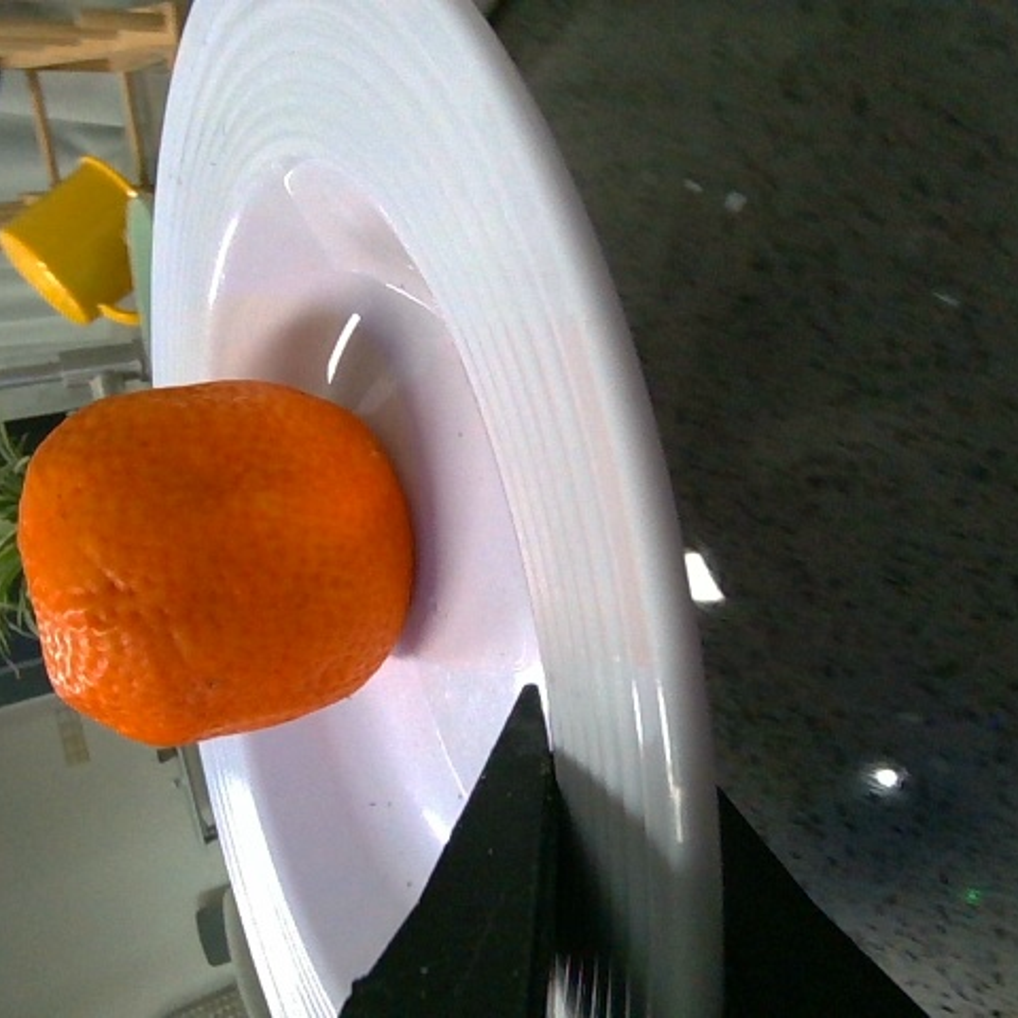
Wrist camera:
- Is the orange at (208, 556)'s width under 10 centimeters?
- yes
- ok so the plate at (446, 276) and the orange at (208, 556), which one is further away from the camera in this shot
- the orange
